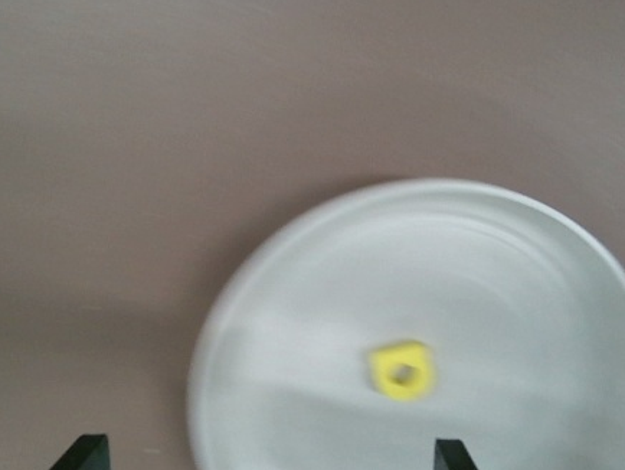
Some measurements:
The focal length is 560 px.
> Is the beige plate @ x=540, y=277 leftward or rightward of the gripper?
Right
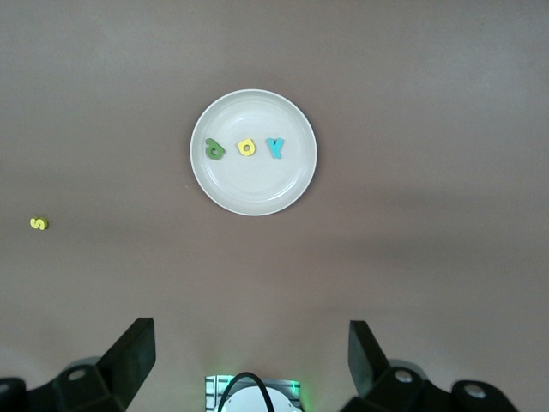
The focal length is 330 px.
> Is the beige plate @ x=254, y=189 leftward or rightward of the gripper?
Left
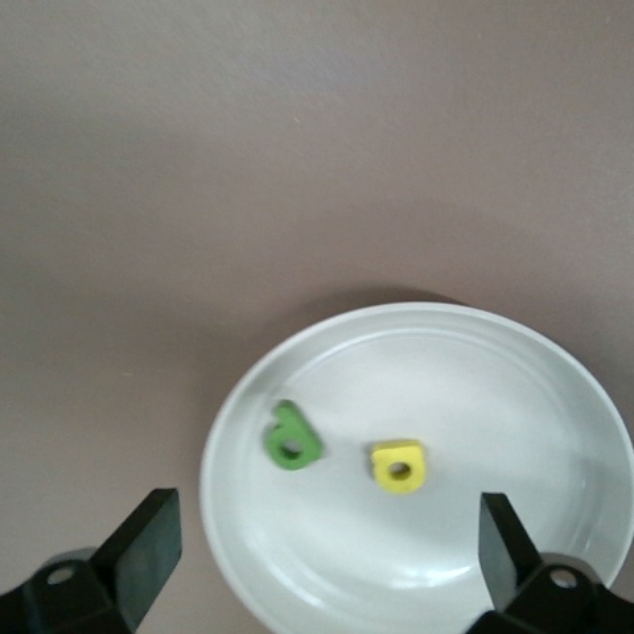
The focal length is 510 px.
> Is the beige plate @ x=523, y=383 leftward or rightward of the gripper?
Right
